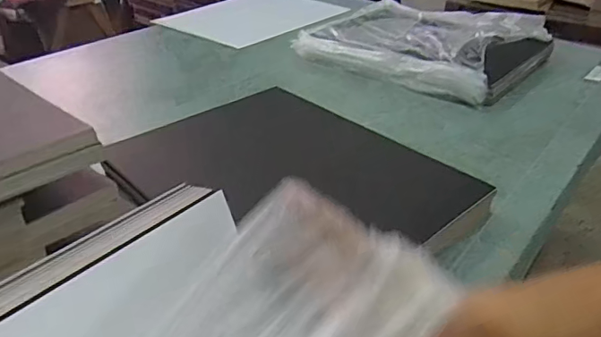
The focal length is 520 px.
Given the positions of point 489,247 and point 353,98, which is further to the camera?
point 353,98

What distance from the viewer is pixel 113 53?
1.41m

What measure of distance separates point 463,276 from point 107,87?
3.033 feet

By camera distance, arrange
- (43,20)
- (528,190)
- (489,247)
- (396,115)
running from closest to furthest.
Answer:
(489,247) < (528,190) < (396,115) < (43,20)

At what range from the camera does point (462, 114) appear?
107.8 centimetres

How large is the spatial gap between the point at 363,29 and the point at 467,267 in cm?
89.3

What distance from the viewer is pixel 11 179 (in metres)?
0.50

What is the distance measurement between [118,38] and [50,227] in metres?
1.08

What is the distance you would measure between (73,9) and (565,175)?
2203 millimetres

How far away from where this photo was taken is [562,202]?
0.82m

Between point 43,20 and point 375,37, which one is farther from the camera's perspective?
point 43,20

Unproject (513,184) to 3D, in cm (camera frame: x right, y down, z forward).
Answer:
(35.3, 2.7, 84.8)

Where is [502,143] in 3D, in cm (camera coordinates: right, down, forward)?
(38.4, -4.7, 96.9)

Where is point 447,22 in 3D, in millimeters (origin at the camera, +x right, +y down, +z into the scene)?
(410, -407, 1424)

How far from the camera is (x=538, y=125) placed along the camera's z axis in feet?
3.37

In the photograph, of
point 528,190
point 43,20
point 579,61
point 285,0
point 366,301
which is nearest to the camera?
point 366,301

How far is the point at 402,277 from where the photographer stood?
0.24 meters

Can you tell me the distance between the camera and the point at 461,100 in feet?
3.60

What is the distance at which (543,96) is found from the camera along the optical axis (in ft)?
3.67

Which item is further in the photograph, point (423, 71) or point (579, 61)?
point (579, 61)

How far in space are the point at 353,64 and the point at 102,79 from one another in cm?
60.5

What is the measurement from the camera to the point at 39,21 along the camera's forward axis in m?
2.46

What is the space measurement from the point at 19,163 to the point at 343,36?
996 millimetres
